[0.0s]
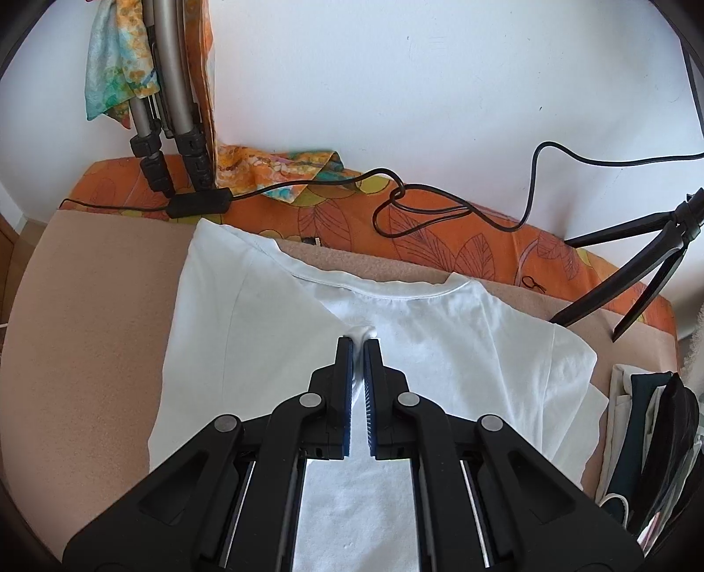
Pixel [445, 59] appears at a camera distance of 14 cm.
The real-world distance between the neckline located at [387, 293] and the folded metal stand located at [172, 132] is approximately 22 cm.
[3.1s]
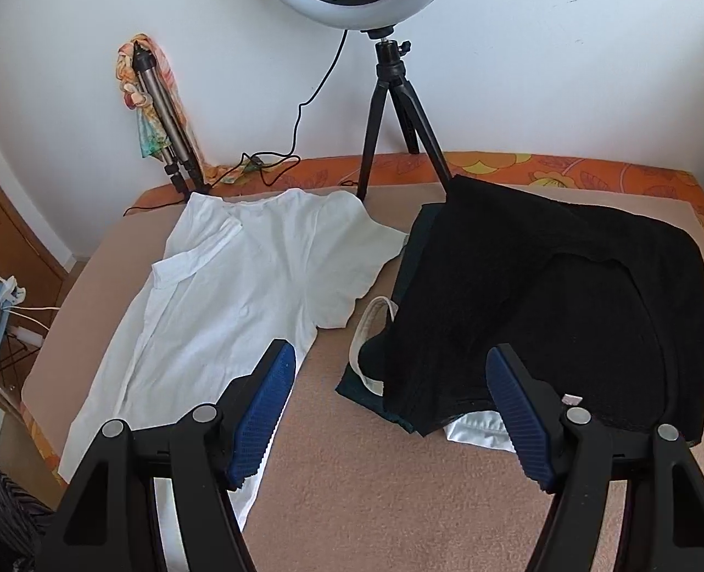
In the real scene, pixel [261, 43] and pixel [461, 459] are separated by 58 cm, point to point.
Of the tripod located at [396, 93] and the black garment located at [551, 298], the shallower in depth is the black garment.
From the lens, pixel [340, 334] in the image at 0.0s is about 17 cm away.
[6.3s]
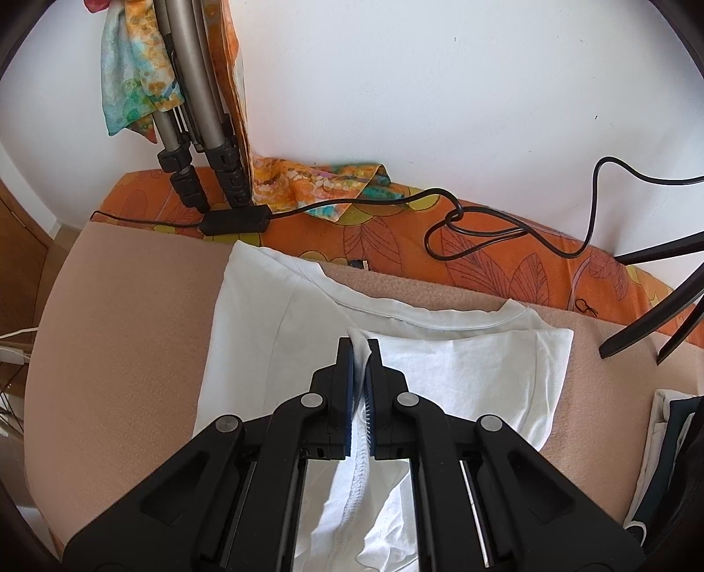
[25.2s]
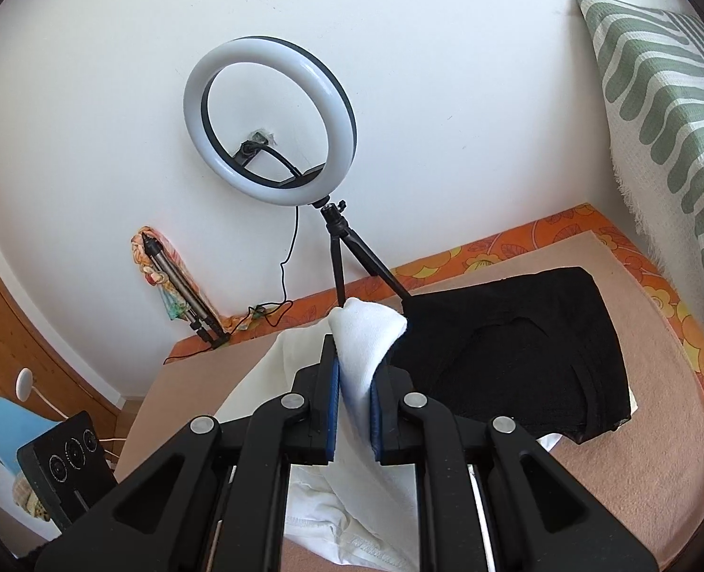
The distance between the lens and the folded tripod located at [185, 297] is 64 cm.
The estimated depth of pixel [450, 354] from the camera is 29 cm.
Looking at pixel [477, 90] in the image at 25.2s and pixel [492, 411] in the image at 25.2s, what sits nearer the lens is pixel [492, 411] in the image at 25.2s.
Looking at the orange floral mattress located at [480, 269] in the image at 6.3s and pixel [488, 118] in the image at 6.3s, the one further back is the orange floral mattress located at [480, 269] in the image at 6.3s.
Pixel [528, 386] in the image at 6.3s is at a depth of 14 cm.
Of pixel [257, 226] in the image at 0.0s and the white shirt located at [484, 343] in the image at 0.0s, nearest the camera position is the white shirt located at [484, 343] in the image at 0.0s.
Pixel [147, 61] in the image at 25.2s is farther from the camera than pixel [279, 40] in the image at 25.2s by 10 cm.
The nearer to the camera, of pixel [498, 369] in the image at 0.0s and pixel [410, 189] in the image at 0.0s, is pixel [498, 369] in the image at 0.0s.
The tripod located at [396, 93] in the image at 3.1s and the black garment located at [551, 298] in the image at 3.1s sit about 29 cm from each other.
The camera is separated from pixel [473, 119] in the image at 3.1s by 43 cm.
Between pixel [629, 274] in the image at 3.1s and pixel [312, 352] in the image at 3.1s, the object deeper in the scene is pixel [312, 352] in the image at 3.1s.
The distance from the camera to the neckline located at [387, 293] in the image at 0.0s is 20 cm.
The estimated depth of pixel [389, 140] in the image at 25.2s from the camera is 44 cm.
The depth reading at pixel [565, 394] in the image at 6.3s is 15 cm.
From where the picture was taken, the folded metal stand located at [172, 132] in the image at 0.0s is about 16 cm away.
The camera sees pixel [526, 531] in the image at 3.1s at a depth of 18 cm.
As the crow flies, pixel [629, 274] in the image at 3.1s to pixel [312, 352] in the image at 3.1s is 29 cm.
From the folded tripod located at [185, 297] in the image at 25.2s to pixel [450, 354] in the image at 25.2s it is 62 cm.
